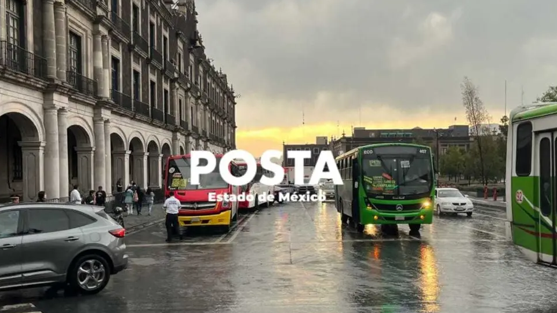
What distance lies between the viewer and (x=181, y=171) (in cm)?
2009

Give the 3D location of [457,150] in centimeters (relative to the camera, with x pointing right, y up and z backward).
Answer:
(2426, 71, -7305)

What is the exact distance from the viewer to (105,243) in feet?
30.9

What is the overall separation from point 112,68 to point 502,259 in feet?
86.5

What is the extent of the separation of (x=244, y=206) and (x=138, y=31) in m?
15.9

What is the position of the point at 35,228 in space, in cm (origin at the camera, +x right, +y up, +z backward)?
(-413, -121, -894)

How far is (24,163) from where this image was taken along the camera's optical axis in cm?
2205

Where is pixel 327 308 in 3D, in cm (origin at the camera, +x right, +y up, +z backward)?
(74, -230, -805)

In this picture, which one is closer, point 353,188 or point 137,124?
point 353,188

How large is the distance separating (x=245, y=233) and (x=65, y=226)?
35.1 ft

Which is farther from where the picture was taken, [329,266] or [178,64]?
[178,64]

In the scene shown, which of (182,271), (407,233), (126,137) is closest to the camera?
(182,271)

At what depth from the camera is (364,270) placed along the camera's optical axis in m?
11.2

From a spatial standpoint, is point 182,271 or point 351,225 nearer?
point 182,271

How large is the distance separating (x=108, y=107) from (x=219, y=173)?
11.7 m

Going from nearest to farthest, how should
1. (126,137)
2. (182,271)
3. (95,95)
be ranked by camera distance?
(182,271), (95,95), (126,137)

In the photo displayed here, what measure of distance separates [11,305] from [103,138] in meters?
21.2

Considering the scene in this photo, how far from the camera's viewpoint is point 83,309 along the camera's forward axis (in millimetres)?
8200

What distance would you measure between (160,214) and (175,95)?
773 inches

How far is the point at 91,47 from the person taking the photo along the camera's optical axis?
93.3ft

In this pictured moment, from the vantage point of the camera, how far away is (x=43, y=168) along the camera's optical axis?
2268 cm

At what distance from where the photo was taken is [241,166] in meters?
24.0

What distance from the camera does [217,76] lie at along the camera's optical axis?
2952 inches
